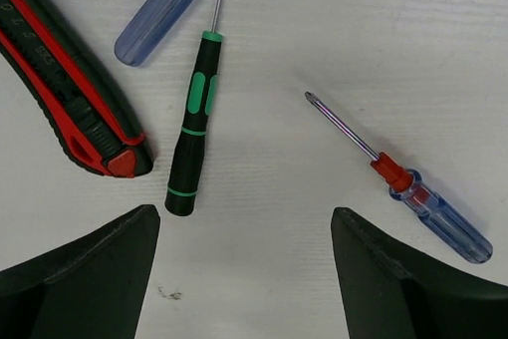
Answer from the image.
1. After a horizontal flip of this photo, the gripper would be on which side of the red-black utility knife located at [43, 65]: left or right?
left
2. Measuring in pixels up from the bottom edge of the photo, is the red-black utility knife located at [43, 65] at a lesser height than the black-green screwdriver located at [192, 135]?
no
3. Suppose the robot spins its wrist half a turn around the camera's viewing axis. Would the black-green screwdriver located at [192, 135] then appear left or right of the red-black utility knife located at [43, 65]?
left
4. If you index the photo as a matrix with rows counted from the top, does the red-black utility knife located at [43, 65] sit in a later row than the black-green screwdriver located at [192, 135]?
no
